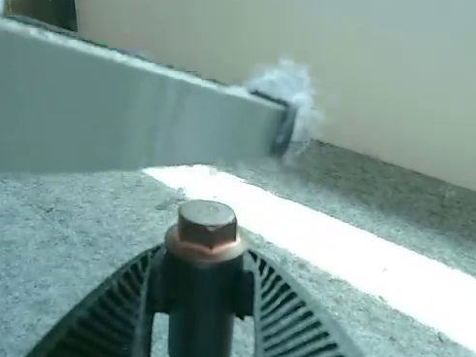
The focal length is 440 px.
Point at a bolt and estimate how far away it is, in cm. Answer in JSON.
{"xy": [207, 223], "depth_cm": 11.0}
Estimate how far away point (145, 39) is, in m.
0.645
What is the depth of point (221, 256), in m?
0.111
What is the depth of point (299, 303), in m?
0.100
